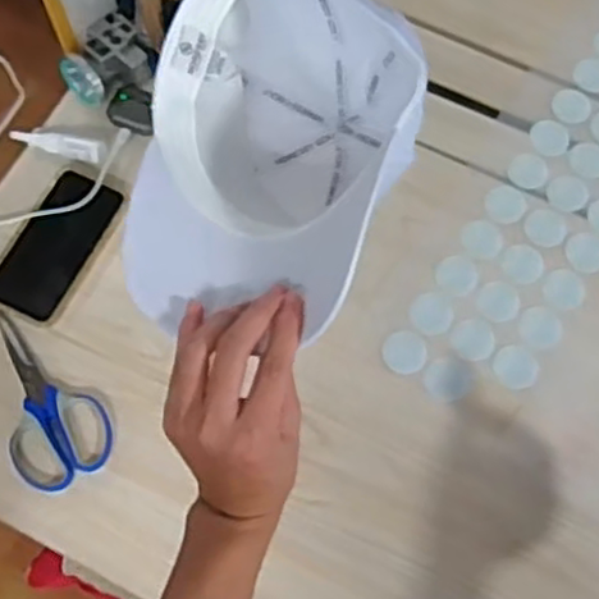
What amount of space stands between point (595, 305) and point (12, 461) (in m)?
0.569

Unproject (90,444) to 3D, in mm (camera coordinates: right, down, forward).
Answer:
(-191, 133, 792)

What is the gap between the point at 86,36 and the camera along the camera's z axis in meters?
0.881

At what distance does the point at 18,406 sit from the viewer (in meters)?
0.801

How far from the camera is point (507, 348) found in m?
0.813

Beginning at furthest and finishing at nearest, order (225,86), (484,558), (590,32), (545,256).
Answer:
1. (590,32)
2. (545,256)
3. (484,558)
4. (225,86)

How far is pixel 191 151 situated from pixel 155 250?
0.272 ft

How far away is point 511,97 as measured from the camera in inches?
36.20

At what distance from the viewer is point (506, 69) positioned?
933 millimetres

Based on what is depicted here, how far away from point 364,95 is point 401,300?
25.6 cm

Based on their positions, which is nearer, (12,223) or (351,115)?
(351,115)

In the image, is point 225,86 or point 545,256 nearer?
point 225,86

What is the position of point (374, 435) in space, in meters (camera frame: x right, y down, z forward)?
(0.070, 0.127, 0.794)

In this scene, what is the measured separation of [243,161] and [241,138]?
0.059 ft

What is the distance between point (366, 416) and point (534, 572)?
200mm

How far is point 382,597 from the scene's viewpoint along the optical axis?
749 mm

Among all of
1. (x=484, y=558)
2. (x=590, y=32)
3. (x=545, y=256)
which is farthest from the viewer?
(x=590, y=32)

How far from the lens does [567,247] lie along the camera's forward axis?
844 millimetres

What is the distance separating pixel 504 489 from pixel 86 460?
0.381 m

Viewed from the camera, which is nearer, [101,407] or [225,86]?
[225,86]

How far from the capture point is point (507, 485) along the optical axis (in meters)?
0.769

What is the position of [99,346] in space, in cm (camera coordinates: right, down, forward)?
(-19.1, 4.4, 82.2)

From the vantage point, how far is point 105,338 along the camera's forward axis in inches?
32.43
